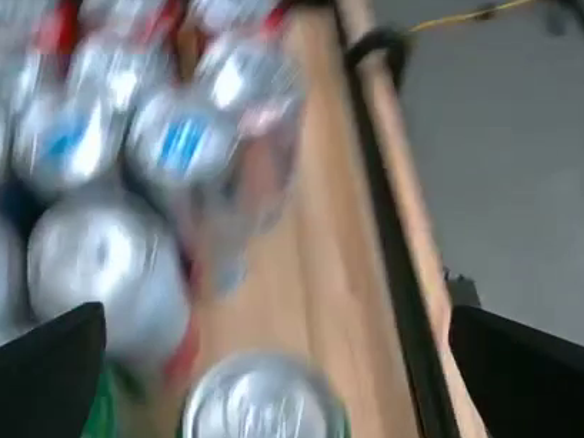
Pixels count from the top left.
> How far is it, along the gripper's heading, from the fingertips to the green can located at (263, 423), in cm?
3.0
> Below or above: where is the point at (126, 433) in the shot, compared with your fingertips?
below
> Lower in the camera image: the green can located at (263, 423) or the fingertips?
the green can located at (263, 423)
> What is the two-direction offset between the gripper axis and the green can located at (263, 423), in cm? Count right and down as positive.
-0.5, 5.7
